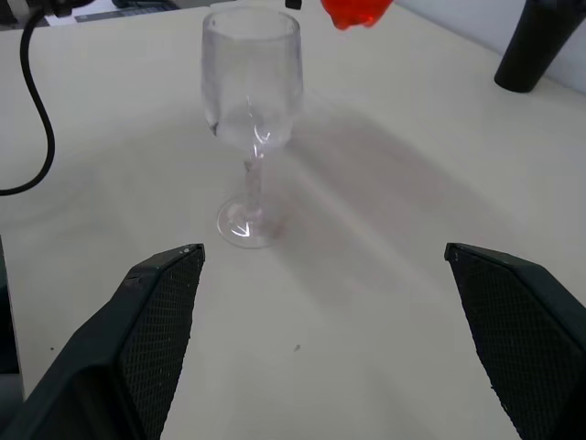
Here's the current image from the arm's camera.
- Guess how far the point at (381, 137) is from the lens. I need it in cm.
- 44.9 centimetres, roughly.
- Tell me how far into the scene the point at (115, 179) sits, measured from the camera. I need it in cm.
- I'd say 35.7 centimetres.
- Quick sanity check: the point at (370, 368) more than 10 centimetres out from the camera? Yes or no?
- Yes
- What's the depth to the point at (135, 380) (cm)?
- It's about 6.0 centimetres away.
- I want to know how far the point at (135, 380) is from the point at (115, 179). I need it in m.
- About 0.336 metres, straight-line.
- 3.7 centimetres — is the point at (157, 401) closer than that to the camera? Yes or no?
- No
